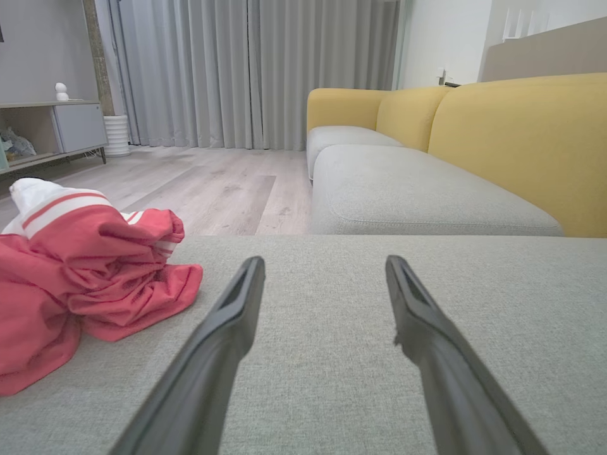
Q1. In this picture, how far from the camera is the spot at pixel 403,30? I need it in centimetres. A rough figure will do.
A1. 312 cm.

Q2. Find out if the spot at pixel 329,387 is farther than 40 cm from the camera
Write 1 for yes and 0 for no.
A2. 0

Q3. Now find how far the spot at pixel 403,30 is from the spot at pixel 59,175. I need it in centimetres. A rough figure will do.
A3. Around 331 cm.

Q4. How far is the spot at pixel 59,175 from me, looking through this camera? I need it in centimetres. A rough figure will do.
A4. It's roughly 228 cm from the lens.

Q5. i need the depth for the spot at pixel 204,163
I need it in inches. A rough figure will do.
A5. Roughly 111 in from the viewpoint.

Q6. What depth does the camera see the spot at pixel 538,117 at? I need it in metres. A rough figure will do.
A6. Close to 0.84 m.

